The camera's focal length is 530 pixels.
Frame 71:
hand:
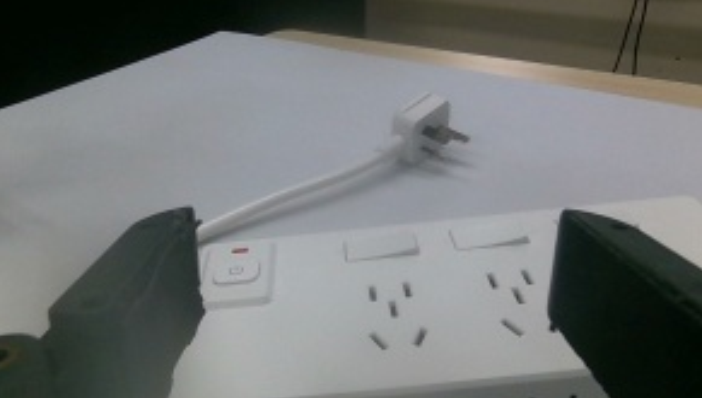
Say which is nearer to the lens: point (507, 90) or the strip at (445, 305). strip at (445, 305)
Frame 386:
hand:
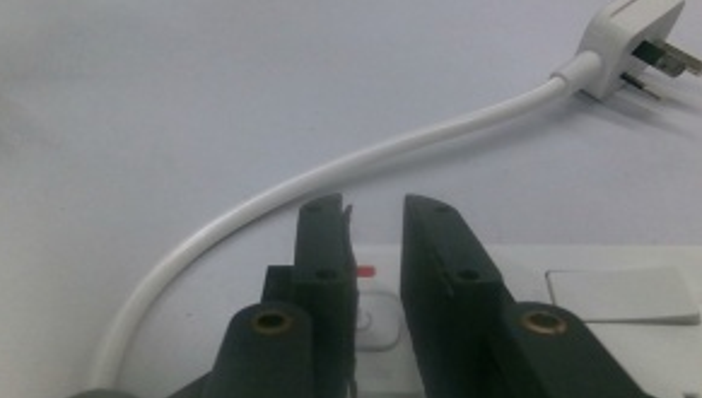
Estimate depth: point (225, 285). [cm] 15.6
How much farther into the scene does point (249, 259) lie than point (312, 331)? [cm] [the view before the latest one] 3.3
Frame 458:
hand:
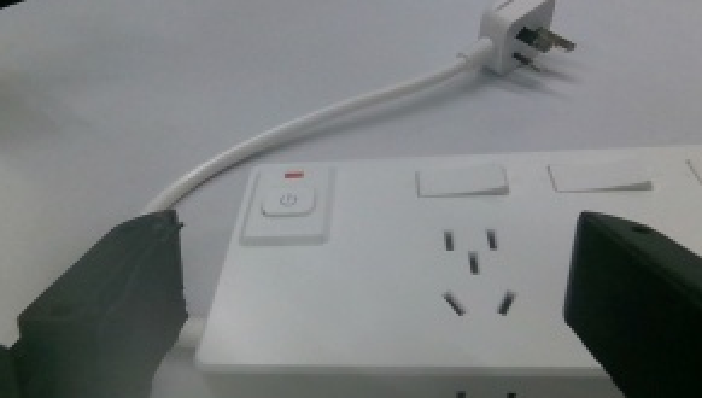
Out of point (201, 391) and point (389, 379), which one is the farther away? point (201, 391)
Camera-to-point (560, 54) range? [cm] 28.3
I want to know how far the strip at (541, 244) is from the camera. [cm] 15.6
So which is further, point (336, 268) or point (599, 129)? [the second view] point (599, 129)
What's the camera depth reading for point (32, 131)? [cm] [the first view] 41.3
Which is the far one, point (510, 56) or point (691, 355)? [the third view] point (510, 56)
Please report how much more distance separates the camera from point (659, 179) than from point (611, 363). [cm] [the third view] 8.5
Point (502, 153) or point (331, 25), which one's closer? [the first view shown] point (502, 153)
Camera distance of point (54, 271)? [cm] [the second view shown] 16.2
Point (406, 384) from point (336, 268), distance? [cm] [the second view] 3.9
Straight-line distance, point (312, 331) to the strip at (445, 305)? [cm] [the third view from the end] 4.7
